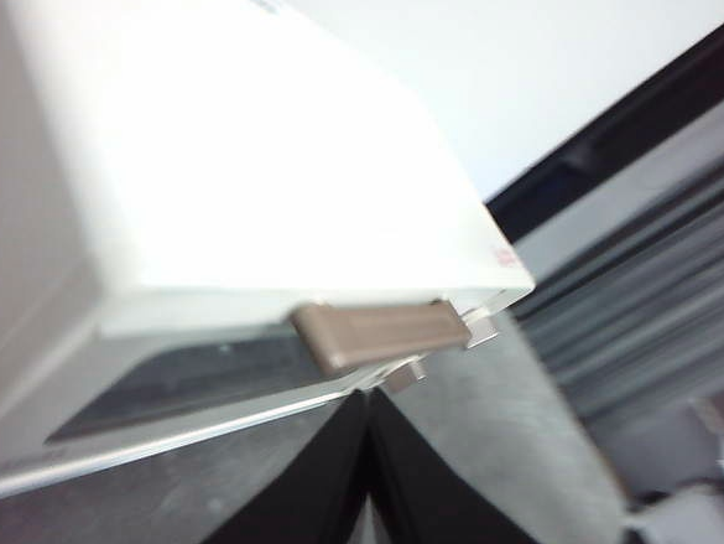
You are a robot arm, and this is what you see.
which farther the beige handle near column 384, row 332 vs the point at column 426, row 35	point at column 426, row 35
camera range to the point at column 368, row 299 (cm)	24.1
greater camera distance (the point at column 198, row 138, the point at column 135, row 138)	point at column 198, row 138
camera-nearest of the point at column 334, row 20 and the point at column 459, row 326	point at column 459, row 326
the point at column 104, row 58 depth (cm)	17.5
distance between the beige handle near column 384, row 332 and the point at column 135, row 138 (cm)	12.5
